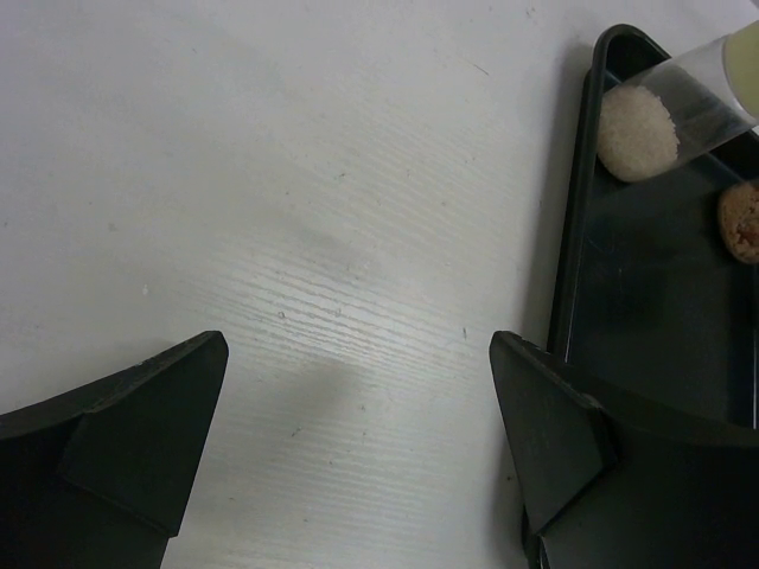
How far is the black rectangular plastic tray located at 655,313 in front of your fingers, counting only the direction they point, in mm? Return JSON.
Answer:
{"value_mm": 95}
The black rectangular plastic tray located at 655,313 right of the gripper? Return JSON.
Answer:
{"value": true}
